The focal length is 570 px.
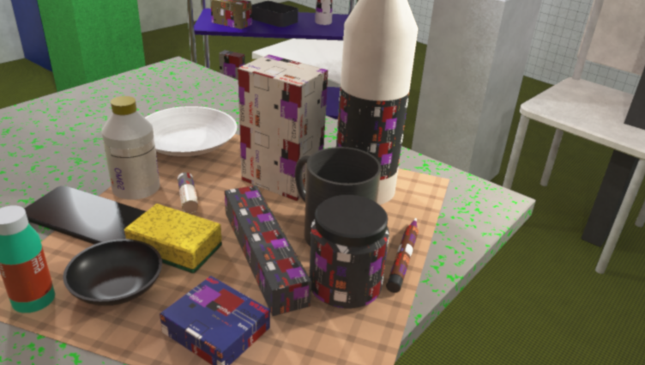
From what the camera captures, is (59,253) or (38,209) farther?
(38,209)

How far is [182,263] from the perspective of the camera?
0.641 meters

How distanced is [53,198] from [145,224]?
0.539 ft

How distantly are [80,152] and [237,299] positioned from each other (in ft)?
1.414

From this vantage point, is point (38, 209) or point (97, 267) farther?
point (38, 209)

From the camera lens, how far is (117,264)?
643 mm

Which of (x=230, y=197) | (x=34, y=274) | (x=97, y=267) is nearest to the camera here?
(x=34, y=274)

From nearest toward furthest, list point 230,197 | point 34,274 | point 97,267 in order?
point 34,274, point 97,267, point 230,197

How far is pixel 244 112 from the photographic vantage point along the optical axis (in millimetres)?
753

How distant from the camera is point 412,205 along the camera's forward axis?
782 millimetres

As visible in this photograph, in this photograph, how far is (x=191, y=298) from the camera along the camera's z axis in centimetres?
57.3

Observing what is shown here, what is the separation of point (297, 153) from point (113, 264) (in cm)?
25.8

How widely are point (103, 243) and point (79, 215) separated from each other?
94 millimetres

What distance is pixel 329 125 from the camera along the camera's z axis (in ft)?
3.206

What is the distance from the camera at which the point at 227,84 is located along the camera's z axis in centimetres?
110.6

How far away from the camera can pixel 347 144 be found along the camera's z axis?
0.739 metres

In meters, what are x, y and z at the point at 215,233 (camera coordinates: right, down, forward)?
(-0.124, 0.059, 0.665)

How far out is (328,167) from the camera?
27.83 inches

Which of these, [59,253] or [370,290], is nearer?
[370,290]

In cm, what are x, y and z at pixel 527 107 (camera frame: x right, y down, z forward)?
(66.6, -24.3, 185.9)

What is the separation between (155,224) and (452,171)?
1.463 ft

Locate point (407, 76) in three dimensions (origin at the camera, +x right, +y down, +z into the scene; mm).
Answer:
(104, -129, 696)

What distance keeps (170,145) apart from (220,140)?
7.7 centimetres
